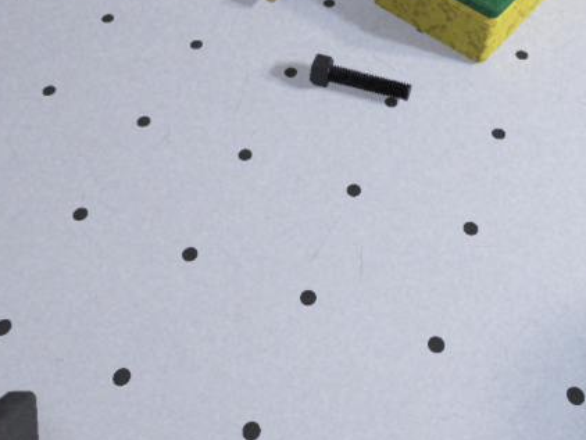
Taking 500 millimeters as the threshold, is the surface at (340,251) beyond it from the camera? -> no
Which is further into the scene, the surface at (483,383) or the bolt near (356,79)? Answer in a sentence. -> Of the surface at (483,383) and the bolt near (356,79), the one sitting further away is the bolt near (356,79).
Which lies at a shorter distance from the camera: the surface at (336,364) or the surface at (340,114)? Answer in a sentence. -> Of the surface at (336,364) and the surface at (340,114), the camera is closer to the surface at (336,364).
